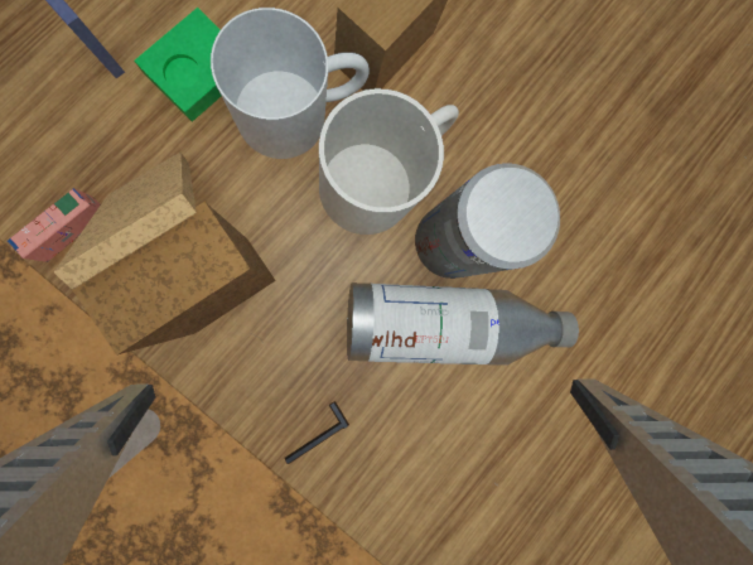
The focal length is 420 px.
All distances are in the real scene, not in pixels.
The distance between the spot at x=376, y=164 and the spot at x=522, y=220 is 15.6 centimetres.
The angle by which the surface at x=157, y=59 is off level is 1 deg.
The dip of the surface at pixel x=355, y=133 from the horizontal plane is 90 deg.
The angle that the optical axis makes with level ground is 82 deg.
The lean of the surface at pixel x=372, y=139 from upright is 1 deg.
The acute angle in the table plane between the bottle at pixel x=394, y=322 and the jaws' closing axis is 3 deg.
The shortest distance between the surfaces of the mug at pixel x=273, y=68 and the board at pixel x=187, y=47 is 0.8 centimetres.
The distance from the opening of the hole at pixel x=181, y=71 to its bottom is 0.5 centimetres.
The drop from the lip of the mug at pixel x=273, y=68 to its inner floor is 7.6 centimetres.
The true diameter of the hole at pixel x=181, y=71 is 2.9 centimetres.
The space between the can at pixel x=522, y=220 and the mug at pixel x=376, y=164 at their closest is 1.5 centimetres.
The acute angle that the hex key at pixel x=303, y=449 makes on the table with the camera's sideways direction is 32 deg.
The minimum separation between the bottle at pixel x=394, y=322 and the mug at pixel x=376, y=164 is 4.4 centimetres.
